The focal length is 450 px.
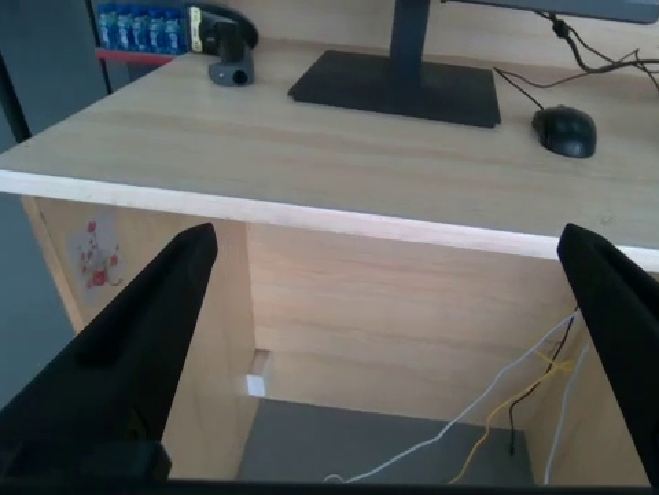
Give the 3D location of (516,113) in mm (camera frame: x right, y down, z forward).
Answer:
(217, -154, 514)

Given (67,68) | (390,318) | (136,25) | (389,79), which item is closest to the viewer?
(389,79)

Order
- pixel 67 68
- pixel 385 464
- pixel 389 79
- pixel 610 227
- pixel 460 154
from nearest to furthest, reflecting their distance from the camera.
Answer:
pixel 610 227 < pixel 460 154 < pixel 389 79 < pixel 385 464 < pixel 67 68

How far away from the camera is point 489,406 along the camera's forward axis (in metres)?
1.142

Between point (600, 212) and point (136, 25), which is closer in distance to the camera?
point (600, 212)

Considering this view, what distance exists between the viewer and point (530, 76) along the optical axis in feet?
2.111

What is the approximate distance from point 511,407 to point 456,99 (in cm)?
89.5

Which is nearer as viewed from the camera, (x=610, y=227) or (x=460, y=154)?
(x=610, y=227)

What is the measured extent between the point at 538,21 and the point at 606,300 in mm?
709

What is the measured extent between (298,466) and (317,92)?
0.973 meters

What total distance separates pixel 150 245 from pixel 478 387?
89.1 centimetres

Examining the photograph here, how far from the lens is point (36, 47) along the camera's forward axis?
2936 millimetres

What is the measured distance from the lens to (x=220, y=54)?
0.552 metres

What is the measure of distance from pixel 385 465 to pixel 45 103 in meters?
2.502

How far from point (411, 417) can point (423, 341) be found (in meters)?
0.300

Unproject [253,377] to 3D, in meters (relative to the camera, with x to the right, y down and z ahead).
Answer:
(-0.184, 0.319, 1.111)

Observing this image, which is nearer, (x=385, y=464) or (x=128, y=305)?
(x=128, y=305)

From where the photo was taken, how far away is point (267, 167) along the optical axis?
0.366 metres

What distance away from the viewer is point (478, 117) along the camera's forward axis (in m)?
0.471

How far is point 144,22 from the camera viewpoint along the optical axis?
1453 millimetres

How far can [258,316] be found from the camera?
1.071 m

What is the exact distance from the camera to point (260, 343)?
3.702ft

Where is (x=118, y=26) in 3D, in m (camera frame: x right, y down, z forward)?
(-0.656, -0.688, 1.468)
